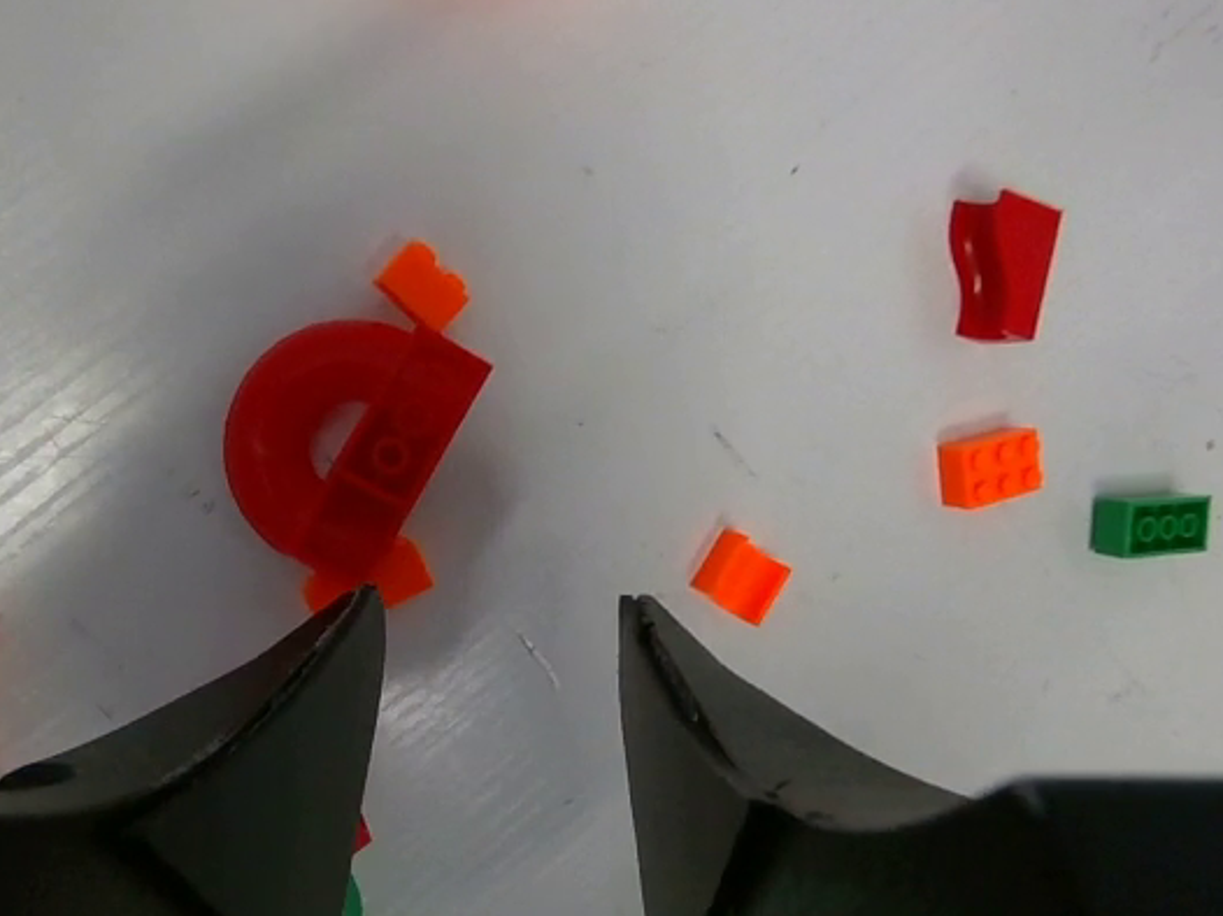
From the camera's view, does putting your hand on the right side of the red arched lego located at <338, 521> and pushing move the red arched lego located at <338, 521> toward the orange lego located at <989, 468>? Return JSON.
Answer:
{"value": "no"}
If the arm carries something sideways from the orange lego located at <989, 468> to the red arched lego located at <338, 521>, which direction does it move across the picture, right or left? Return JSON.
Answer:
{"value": "left"}
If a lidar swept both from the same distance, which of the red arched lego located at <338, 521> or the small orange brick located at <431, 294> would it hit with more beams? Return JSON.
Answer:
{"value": "the red arched lego"}
